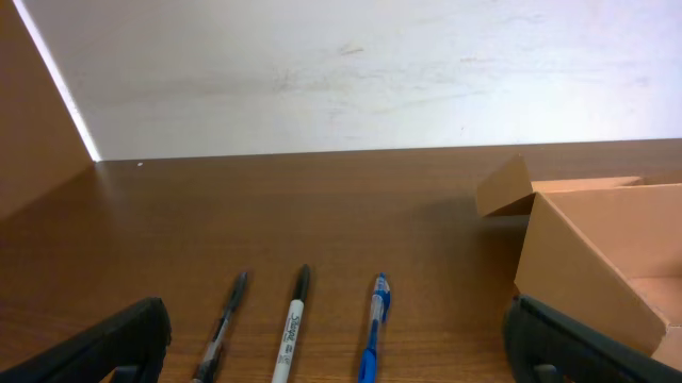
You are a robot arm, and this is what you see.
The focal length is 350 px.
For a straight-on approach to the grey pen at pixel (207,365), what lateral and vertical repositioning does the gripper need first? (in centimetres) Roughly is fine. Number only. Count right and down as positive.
[-10, +17]
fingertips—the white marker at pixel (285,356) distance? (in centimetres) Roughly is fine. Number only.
20
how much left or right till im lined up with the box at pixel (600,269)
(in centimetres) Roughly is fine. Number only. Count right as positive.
+15
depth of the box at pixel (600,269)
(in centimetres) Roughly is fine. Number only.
20
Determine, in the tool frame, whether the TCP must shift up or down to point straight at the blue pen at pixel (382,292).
down
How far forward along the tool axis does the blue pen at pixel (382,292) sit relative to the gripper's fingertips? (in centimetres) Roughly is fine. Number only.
17
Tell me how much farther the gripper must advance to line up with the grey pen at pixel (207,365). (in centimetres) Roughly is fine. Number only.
11
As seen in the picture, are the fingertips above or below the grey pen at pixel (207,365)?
above
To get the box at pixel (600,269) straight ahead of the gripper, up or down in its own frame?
down
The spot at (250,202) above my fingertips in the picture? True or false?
true
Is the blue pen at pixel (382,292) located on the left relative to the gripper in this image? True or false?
false
